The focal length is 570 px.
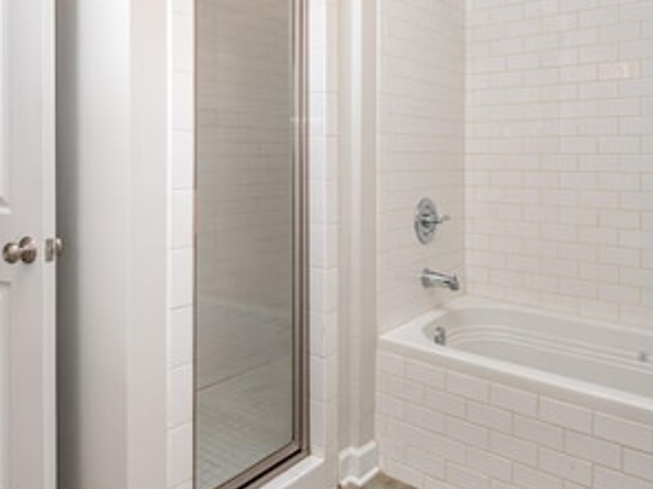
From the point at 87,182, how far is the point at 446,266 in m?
1.83

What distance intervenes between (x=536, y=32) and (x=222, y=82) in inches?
64.3

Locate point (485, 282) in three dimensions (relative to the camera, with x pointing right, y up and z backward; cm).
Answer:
(78, -17, -295)

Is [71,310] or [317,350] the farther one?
[317,350]

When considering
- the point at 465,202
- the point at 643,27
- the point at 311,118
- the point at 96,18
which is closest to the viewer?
the point at 96,18

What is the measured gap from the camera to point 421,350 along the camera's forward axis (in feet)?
7.37

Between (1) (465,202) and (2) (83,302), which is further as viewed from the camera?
(1) (465,202)

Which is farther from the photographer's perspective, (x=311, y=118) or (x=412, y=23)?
(x=412, y=23)

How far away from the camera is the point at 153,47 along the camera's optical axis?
1.39m

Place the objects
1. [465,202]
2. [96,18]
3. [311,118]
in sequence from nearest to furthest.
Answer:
[96,18] < [311,118] < [465,202]

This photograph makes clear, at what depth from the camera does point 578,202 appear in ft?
8.71

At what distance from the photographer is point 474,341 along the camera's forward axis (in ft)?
9.21

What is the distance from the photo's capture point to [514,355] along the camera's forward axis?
9.16 ft

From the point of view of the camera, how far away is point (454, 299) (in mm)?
2879

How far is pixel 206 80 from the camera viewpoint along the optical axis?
174 centimetres

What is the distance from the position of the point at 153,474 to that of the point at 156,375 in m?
0.25

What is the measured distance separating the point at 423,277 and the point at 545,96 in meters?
1.02

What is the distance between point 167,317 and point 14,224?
1.50ft

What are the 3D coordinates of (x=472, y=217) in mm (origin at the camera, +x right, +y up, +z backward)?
(719, 151, -2933)

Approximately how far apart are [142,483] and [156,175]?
77 cm

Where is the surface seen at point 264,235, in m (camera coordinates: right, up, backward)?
(-0.23, 0.04, -2.04)

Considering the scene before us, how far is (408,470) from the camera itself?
2324 mm

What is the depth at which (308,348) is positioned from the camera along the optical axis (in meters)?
2.16
